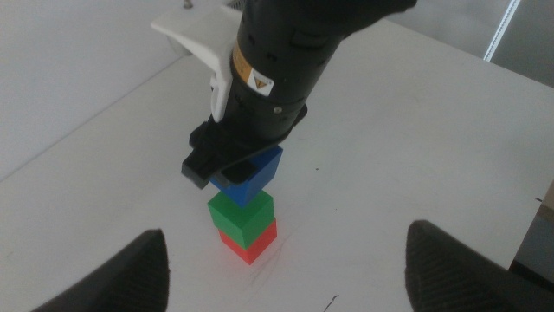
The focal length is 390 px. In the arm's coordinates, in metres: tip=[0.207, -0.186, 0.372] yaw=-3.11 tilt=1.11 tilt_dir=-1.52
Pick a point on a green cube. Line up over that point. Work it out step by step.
Green cube: pixel (243, 222)
Where the gripper would land: below the image
Error right in the image ≈ -0.055 m
Error up in the image ≈ 0.163 m
Image right, in the arm's axes = (cos(yaw), sin(yaw)) = (cos(-3.11), sin(-3.11)) = (-1.000, -0.032)
Image up, in the arm's axes = (-sin(yaw), cos(yaw)) = (0.032, -1.000)
Move = error right · image right + error up · image up = -0.055 · (-1.000, -0.032) + 0.163 · (0.032, -1.000) = (0.060, -0.161) m
New position = tip + move = (0.207, -0.186) + (0.060, -0.161) = (0.267, -0.347) m
Length of the move = √(0.060² + (-0.161)²) = 0.172 m
Lined up already (within 0.02 m)? 0.172 ≥ 0.02, so no
